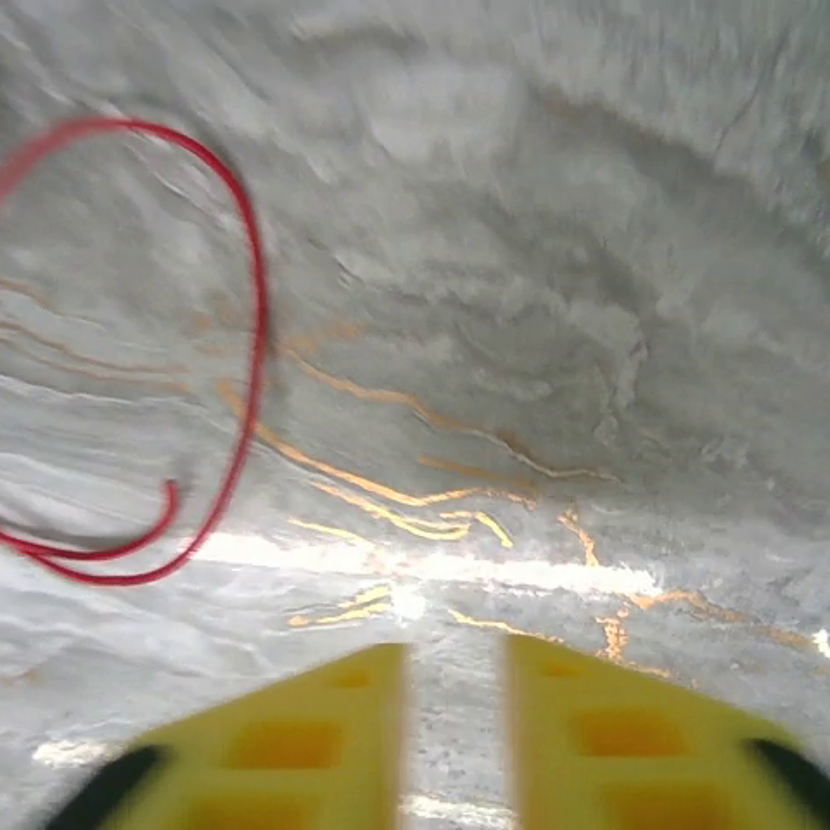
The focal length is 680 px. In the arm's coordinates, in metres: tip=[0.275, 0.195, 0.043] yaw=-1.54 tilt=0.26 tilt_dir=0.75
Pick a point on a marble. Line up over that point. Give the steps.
Marble: pixel (632, 388)
Where the gripper would land: (484, 562)
Offset right in the image ≈ 0.025 m
Offset up in the image ≈ 0.033 m
Image right, in the arm's axes = (cos(yaw), sin(yaw)) = (cos(-1.54), sin(-1.54)) = (0.031, -1.000)
Image up, in the arm's axes = (-sin(yaw), cos(yaw)) = (1.000, 0.031)
Move = offset right × image right + offset up × image up = 0.025 × (0.031, -1.000) + 0.033 × (1.000, 0.031) = (0.034, -0.024) m
Target = tip + move = (0.275, 0.195) + (0.034, -0.024) = (0.309, 0.171) m
Distance to move = √(0.034² + (-0.024)²) = 0.042 m
Lined up before moving (within 0.02 m)? 0.042 ≥ 0.02, so no
